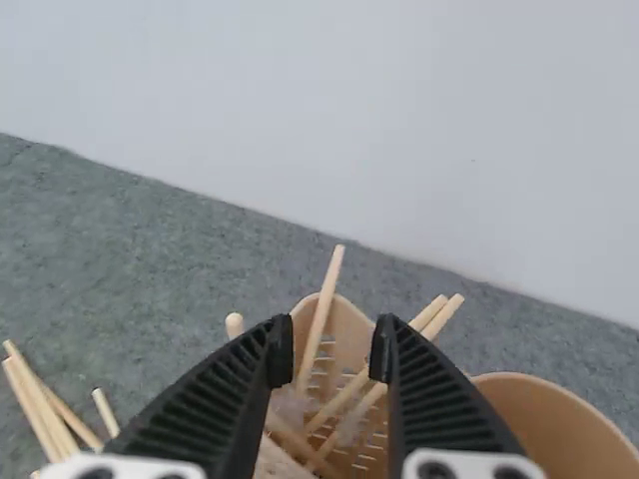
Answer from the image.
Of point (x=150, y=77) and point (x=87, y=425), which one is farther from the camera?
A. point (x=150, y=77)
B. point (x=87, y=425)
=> A
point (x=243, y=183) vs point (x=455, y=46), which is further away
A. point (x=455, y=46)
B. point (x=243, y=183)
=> B
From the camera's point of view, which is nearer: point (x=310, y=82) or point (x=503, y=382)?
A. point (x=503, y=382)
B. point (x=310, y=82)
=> A
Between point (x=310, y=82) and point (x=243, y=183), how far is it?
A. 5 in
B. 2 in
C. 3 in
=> A
